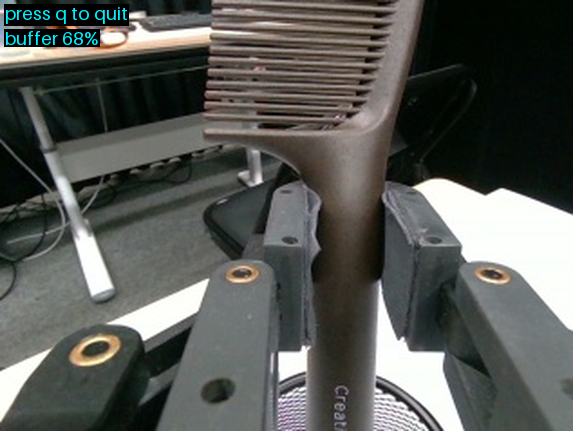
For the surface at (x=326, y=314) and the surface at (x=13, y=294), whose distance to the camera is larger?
The surface at (x=13, y=294)
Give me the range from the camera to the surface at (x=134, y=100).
Approx. 1.732m
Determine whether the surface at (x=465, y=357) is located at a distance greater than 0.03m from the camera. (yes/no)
Yes
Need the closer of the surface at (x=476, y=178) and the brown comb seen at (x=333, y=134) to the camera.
The brown comb seen at (x=333, y=134)
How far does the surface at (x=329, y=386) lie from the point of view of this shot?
Approx. 0.111m
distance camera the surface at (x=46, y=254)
Approx. 1.529m
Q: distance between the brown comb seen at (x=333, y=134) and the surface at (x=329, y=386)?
Approx. 0.070m
